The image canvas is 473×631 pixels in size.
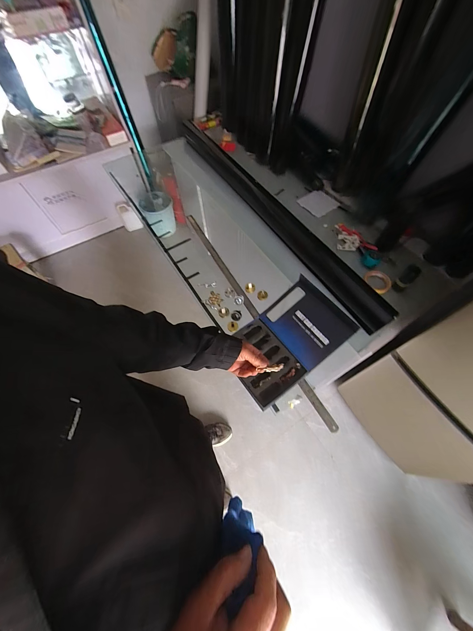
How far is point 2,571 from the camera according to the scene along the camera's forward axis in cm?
11.4

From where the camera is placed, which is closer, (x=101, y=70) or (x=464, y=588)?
(x=464, y=588)

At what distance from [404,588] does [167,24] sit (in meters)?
3.118

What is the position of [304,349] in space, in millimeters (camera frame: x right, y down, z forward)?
(210, 106, 741)

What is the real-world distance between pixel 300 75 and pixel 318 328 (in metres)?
1.015

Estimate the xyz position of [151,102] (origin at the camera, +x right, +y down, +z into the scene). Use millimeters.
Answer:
(-648, -1630, 1820)

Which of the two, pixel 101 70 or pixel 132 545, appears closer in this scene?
pixel 132 545

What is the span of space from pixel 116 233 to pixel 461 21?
88.86 inches

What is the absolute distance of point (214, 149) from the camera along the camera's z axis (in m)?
1.321

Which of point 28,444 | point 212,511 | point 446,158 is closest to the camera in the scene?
point 28,444

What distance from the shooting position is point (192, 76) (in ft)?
5.177

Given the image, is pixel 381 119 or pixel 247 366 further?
pixel 381 119

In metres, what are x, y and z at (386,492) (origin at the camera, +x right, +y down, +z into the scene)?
(0.721, 0.846, 1.138)

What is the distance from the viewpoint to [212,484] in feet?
1.043

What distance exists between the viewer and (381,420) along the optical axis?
1248 millimetres

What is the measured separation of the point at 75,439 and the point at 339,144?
149.1cm

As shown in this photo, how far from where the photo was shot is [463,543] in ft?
3.546

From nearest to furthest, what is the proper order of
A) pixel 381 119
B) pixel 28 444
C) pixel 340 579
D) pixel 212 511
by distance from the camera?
1. pixel 28 444
2. pixel 212 511
3. pixel 381 119
4. pixel 340 579

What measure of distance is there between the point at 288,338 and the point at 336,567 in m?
1.180

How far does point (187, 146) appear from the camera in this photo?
1444 millimetres

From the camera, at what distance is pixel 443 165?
2.565ft

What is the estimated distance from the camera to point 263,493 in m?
1.219

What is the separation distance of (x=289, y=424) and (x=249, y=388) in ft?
2.615
